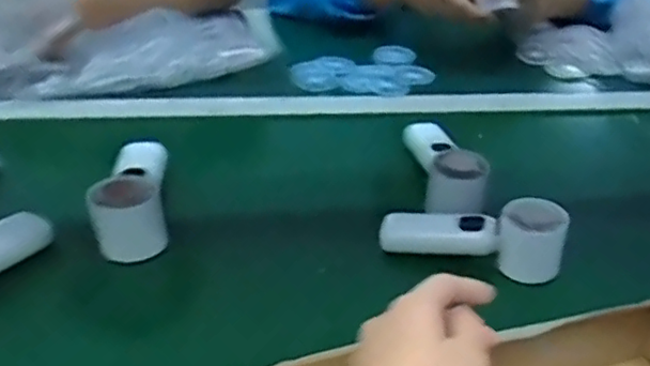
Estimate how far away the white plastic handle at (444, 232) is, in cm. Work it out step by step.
Opposite edges: (378, 233), (497, 235)
Actual size ≈ 10.4 cm
Size in the image = sqrt((497 - 378)^2 + (235 - 233)^2) = 119 px
Focal length ≈ 660 px
Depth = focal length * actual size / size in the image = 660 * 10.4 / 119 = 57.7 cm
